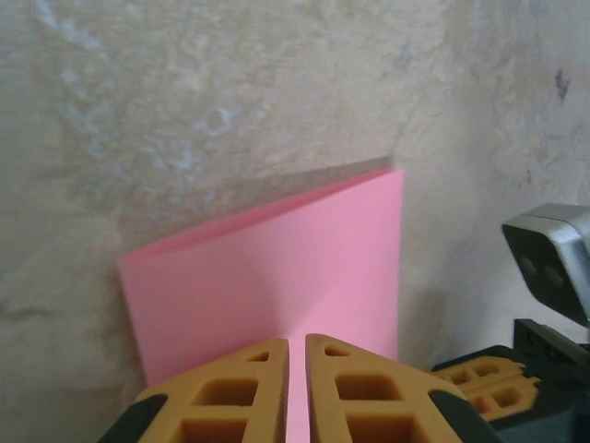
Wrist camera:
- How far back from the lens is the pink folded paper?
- Around 12 cm.
